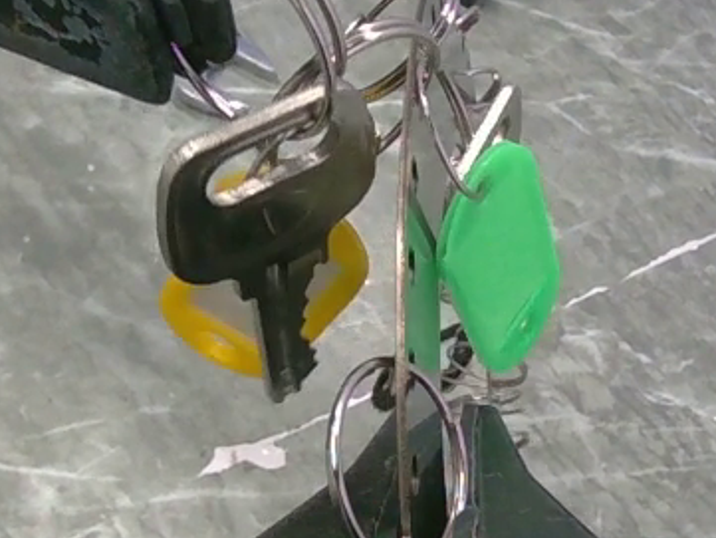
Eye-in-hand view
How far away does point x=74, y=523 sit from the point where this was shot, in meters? 0.329 meters
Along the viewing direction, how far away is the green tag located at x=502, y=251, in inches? 4.8 inches
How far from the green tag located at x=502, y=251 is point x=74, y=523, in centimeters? 25.9 centimeters
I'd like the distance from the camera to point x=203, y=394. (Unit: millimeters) 363 millimeters
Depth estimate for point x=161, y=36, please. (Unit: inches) 3.5 inches
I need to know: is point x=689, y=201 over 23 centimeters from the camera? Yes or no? yes
